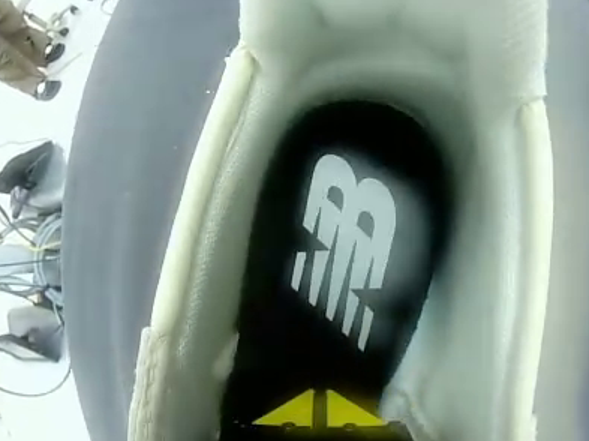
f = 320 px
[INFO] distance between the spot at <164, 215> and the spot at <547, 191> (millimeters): 155
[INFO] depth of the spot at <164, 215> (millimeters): 151
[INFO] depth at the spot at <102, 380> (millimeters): 151
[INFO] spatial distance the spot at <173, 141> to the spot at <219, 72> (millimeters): 44
